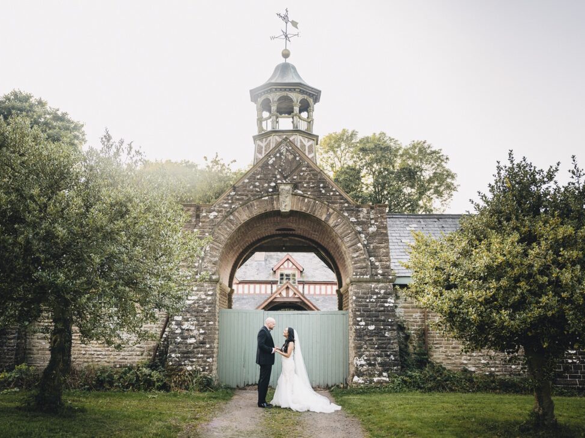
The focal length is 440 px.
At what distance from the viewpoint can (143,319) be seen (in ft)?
27.8

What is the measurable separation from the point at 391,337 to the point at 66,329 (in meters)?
8.30

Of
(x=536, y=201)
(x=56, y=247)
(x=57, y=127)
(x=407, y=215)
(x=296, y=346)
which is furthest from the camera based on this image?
(x=57, y=127)

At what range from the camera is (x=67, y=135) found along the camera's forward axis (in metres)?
20.9

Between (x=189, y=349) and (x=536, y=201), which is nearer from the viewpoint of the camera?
(x=536, y=201)

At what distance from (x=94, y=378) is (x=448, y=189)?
1056 inches

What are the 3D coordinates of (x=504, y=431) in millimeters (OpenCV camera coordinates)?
(3643, 3664, 7686)

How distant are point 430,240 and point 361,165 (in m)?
23.4

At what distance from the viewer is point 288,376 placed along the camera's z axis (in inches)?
402

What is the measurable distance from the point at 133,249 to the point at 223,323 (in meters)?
6.33

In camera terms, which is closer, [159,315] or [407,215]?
[159,315]

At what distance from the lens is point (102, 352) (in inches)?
503

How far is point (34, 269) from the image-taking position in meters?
6.68

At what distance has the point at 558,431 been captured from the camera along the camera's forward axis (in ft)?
24.8

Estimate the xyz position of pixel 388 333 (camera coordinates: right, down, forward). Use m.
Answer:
(2.71, 3.23, 12.55)

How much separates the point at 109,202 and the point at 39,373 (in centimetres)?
758

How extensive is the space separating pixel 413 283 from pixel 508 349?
211cm

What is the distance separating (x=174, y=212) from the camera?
8.99 m

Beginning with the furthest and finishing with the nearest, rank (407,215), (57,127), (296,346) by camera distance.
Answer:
(57,127) → (407,215) → (296,346)

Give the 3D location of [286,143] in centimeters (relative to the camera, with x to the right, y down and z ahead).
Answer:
(-18, -238, 1403)

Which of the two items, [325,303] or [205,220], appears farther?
[325,303]

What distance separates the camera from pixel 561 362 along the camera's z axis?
27.6 ft

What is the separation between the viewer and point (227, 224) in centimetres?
1324
